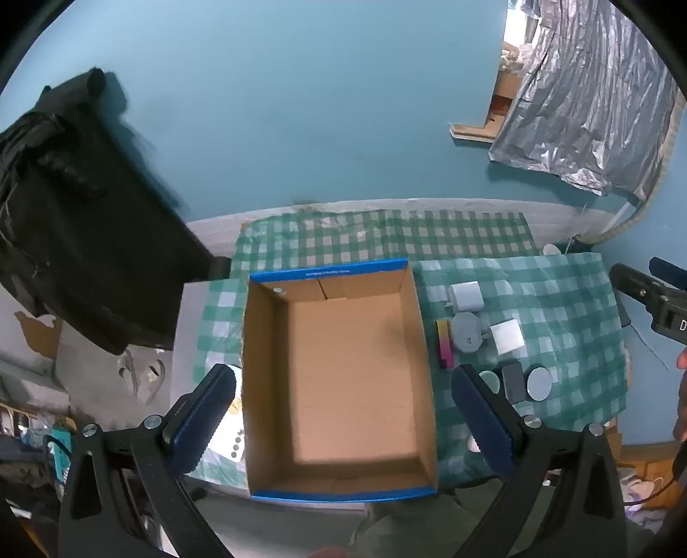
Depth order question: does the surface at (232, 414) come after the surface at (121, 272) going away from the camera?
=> no
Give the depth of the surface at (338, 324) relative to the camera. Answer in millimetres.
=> Maybe 432 mm.
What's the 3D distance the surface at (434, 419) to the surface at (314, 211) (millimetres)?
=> About 831 mm, straight-line.
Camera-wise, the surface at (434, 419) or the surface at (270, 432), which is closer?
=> The closer one is the surface at (434, 419).
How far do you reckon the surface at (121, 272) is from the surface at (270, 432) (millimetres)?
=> Roughly 689 mm in a straight line.
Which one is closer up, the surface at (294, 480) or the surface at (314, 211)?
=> Closer: the surface at (294, 480)
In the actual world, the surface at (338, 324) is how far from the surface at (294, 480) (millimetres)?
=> roughly 261 mm
